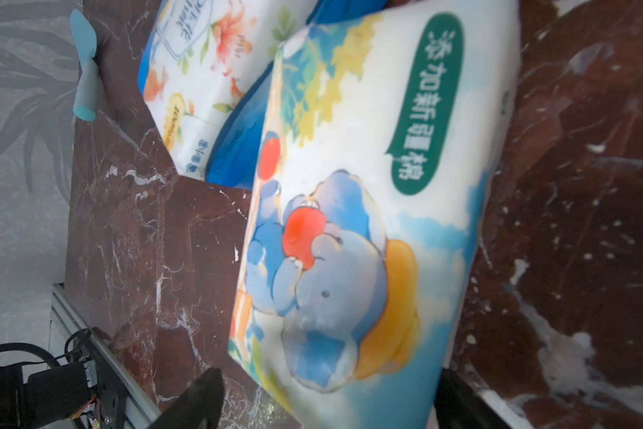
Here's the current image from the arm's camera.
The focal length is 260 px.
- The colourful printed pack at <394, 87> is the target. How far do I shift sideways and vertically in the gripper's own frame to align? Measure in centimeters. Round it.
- Right: 2 cm, then up: 9 cm.
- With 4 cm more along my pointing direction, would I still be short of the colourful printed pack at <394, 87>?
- No.
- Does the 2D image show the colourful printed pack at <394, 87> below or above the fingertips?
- Above.
